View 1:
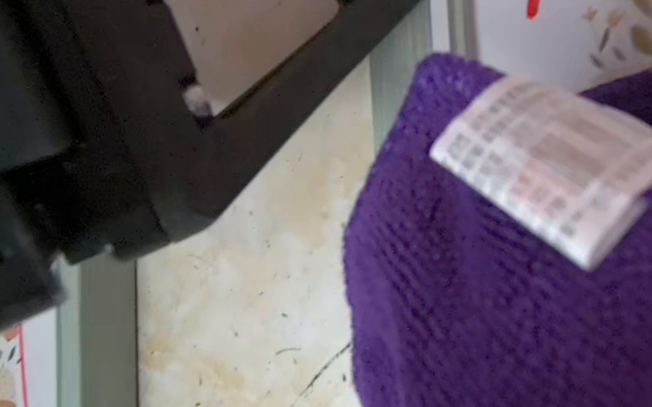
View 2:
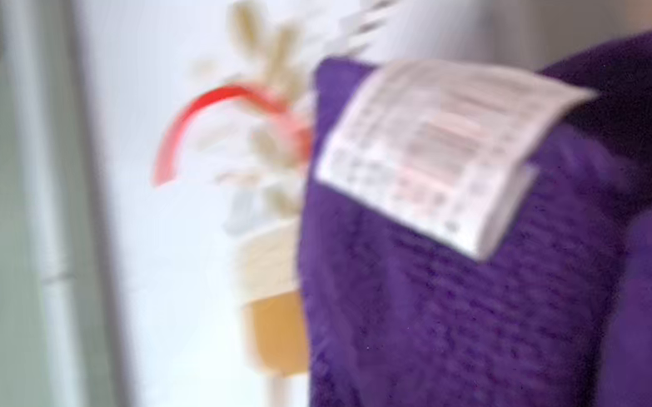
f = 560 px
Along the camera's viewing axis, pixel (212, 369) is 13.6 cm out.
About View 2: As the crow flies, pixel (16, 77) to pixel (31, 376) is 7.1 cm.
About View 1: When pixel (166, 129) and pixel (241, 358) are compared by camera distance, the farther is pixel (241, 358).
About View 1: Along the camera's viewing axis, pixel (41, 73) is 10.5 cm out.
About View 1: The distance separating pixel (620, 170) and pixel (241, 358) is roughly 16.8 cm.
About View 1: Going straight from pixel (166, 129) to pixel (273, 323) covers 9.8 cm.
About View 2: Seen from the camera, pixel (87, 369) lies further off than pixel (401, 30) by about 3.4 cm.
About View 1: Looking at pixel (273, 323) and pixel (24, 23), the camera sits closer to pixel (24, 23).
